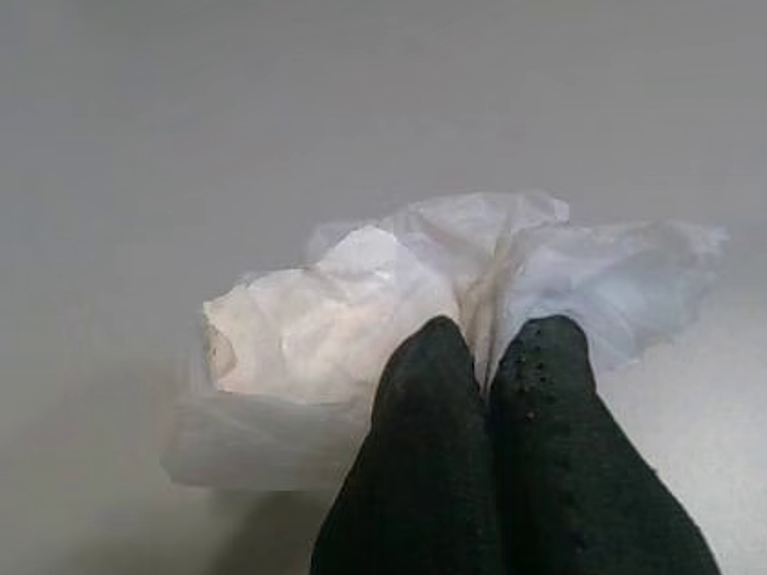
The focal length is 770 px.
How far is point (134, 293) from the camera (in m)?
0.220
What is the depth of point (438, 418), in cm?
7.1
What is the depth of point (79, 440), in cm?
17.9
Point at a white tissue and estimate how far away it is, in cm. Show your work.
Pixel: (301, 341)
Endpoints: (177, 418), (645, 223)
Apparent span = √((645 − 177)² + (418 − 223)²) = 507 px
Actual span ≈ 8.1 cm
Distance from the camera = focal length × actual span ÷ apparent span = 770 × 8.1 ÷ 507 = 12.3 cm
